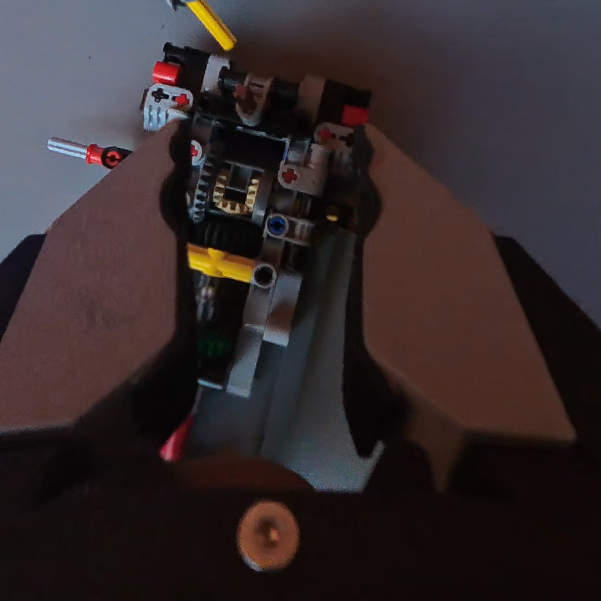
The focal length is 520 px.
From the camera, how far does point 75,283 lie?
0.08 metres

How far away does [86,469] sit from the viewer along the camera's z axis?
71mm

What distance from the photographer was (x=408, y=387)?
0.239ft

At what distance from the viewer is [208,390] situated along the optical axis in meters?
0.20

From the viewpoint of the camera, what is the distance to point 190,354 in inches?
3.09

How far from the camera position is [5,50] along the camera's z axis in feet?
0.57
